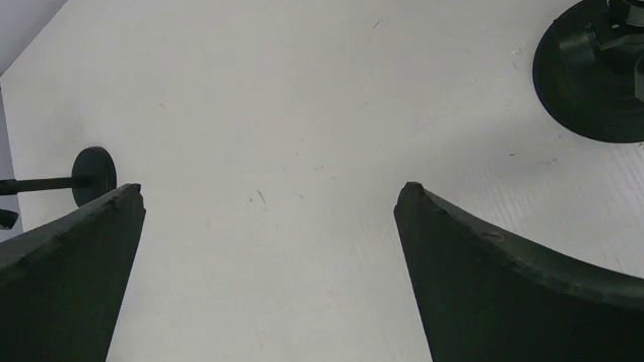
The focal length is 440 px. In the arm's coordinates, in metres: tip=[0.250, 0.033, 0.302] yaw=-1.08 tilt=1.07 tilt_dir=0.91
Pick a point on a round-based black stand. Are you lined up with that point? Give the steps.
Round-based black stand: at (587, 98)
Where the gripper would land if it went straight down: (473, 169)
Gap right in the image ≈ 0.082 m
Gap up in the image ≈ 0.052 m
Image right, in the arm's axes = (cos(yaw), sin(yaw)) = (cos(-1.08), sin(-1.08)) = (0.471, -0.882)
Image up, in the arm's axes = (-sin(yaw), cos(yaw)) = (0.882, 0.471)
Move = gap right · image right + gap up · image up = 0.082 · (0.471, -0.882) + 0.052 · (0.882, 0.471) = (0.084, -0.048) m
Goal = tip + move = (0.250, 0.033) + (0.084, -0.048) = (0.334, -0.015) m
Distance to move = √(0.084² + (-0.048)²) = 0.097 m
Lined up (within 0.02 m)? 0.097 ≥ 0.02, so no
